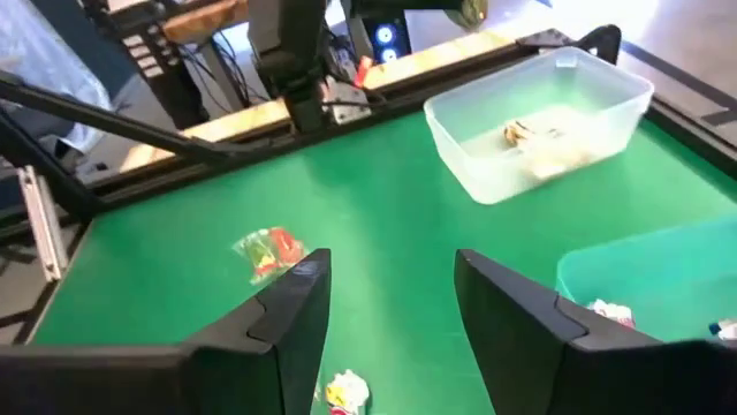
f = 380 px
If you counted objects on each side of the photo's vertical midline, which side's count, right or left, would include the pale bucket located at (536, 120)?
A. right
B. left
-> A
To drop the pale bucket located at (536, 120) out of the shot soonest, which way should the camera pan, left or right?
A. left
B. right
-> A
